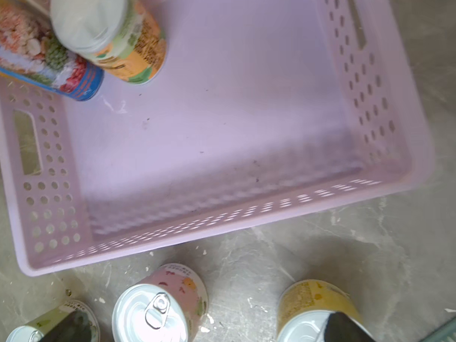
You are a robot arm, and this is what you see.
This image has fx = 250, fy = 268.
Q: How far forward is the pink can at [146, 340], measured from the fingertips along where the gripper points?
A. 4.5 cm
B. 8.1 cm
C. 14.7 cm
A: B
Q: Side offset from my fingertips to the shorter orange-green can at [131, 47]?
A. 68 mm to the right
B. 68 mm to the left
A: B
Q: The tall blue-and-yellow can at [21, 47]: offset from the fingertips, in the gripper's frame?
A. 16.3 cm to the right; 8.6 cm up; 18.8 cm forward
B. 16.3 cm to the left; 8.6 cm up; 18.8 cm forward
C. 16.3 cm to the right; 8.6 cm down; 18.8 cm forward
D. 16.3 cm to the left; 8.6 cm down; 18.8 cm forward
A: B
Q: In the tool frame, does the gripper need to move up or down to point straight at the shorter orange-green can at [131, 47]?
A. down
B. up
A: B
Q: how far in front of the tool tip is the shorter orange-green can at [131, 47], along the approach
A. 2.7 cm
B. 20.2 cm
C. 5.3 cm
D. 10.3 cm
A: B
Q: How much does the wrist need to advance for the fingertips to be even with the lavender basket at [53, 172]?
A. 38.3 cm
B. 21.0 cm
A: B
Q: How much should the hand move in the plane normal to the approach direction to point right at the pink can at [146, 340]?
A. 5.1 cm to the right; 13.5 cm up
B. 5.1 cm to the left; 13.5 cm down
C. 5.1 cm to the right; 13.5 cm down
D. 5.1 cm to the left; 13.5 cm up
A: B
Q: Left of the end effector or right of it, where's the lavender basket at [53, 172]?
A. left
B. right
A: A
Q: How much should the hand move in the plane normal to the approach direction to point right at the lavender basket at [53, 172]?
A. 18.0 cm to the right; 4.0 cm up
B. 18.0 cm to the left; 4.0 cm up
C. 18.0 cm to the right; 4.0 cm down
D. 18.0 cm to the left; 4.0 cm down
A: D
